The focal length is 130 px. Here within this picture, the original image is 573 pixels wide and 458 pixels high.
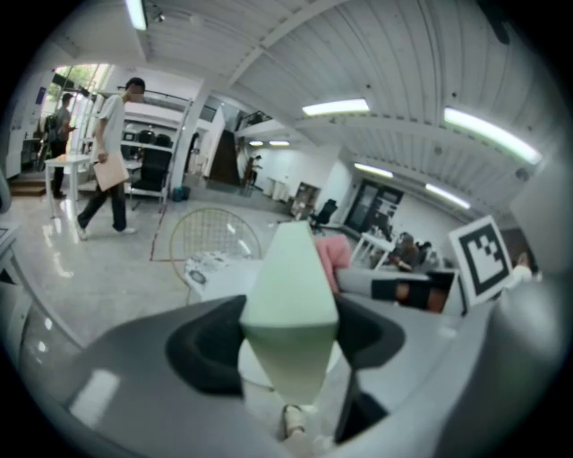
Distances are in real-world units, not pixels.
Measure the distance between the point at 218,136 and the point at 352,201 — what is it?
5673mm

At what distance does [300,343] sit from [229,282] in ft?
1.45

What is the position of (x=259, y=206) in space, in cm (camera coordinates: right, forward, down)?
(-84.6, 395.3, -68.5)

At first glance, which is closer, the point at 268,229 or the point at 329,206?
the point at 268,229

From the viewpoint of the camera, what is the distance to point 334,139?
3.37 meters

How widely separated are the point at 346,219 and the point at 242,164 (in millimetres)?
5195

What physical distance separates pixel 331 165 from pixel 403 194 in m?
3.00

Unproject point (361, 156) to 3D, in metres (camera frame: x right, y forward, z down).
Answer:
(2.339, 3.655, -2.288)

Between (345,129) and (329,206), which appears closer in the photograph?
(345,129)

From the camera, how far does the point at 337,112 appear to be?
214.1cm

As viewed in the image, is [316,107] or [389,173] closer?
[316,107]

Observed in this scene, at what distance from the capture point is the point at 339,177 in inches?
159.27

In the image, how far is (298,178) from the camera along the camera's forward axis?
448.0 centimetres

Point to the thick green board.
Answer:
(292, 286)

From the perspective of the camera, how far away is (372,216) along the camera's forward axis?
191.41 inches

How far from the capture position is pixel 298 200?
4.33 metres

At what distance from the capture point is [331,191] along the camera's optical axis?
13.654 ft

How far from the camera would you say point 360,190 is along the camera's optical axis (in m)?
5.18
